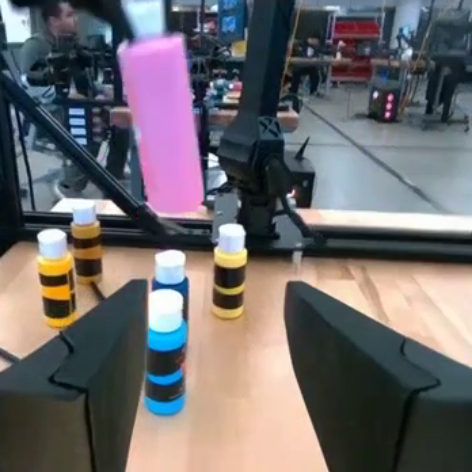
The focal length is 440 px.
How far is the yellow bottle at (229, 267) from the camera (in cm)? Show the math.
Physical span ≈ 10.2 cm
Edges: (227, 318), (232, 224)
Span in pixels = √((232 − 227)² + (318 − 224)²) = 94 px
Depth = focal length × physical span / span in pixels = 440 × 10.2 / 94 = 47.7 cm
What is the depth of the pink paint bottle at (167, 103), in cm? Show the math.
Physical span ≈ 4.5 cm
Edges: (131, 109), (190, 100)
Span in pixels = √((190 − 131)² + (109 − 100)²) = 60 px
Depth = focal length × physical span / span in pixels = 440 × 4.5 / 60 = 33.0 cm
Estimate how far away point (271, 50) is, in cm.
53.5
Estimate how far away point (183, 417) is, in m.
0.350
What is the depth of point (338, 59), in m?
5.286
